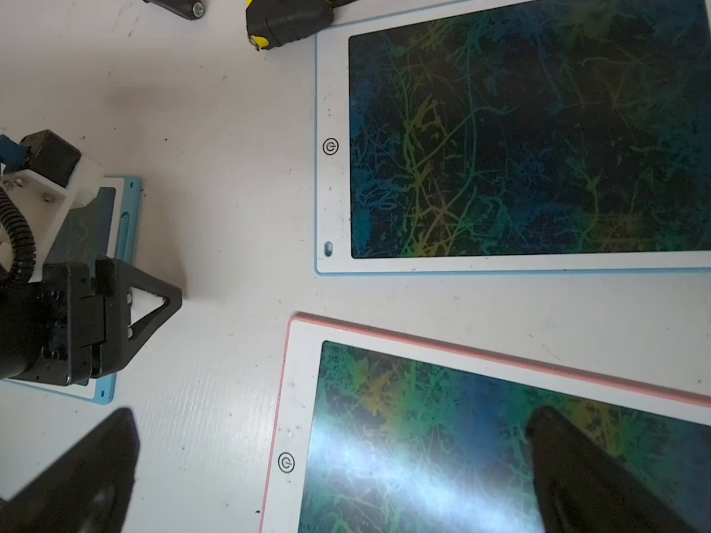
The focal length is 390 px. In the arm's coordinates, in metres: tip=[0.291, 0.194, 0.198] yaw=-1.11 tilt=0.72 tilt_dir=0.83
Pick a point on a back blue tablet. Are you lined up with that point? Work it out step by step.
Back blue tablet: at (541, 114)
Going straight down, the gripper lands at: (406, 348)
Error right in the image ≈ 0.094 m
Error up in the image ≈ 0.145 m
Image right, in the arm's axes = (cos(yaw), sin(yaw)) = (cos(-1.11), sin(-1.11)) = (0.445, -0.896)
Image up, in the arm's axes = (-sin(yaw), cos(yaw)) = (0.896, 0.445)
Move = error right × image right + error up × image up = 0.094 × (0.445, -0.896) + 0.145 × (0.896, 0.445) = (0.172, -0.020) m
New position = tip + move = (0.291, 0.194) + (0.172, -0.020) = (0.463, 0.174) m
Length of the move = √(0.172² + (-0.020)²) = 0.173 m
Lined up (within 0.02 m)? 0.173 ≥ 0.02, so no
